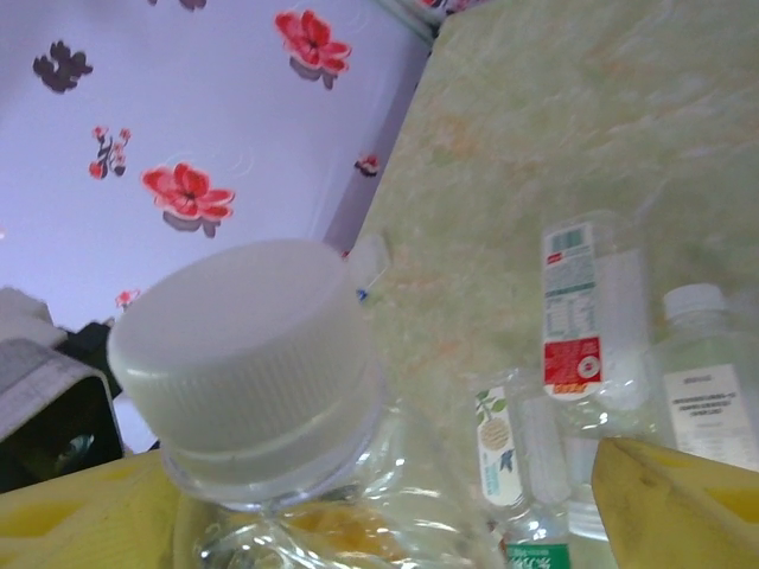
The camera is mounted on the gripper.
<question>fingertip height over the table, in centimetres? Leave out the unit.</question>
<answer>26.5</answer>
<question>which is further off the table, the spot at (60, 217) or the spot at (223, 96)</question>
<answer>spot at (60, 217)</answer>
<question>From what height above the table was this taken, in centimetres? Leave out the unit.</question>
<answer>32.9</answer>
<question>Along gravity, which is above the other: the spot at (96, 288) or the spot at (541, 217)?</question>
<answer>spot at (96, 288)</answer>
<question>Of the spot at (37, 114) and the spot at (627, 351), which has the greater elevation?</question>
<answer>spot at (37, 114)</answer>
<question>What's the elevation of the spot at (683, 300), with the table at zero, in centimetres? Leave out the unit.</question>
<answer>4.1</answer>
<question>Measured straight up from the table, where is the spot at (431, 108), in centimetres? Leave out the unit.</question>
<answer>0.0</answer>
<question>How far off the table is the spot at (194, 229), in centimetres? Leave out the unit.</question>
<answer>19.6</answer>
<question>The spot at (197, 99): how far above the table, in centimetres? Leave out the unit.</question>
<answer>25.1</answer>
